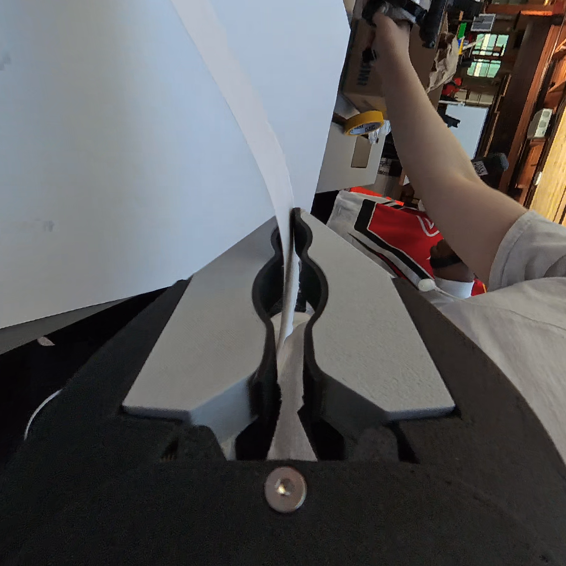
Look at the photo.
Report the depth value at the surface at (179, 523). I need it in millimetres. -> 52 millimetres.
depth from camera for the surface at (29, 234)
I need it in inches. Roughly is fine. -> 5 inches.
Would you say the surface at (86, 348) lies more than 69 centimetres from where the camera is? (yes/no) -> No.
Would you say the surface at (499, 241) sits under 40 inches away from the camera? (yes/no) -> Yes.
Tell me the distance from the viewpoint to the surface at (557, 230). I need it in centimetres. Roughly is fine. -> 42 centimetres.
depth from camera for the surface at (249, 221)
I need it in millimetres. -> 294 millimetres.
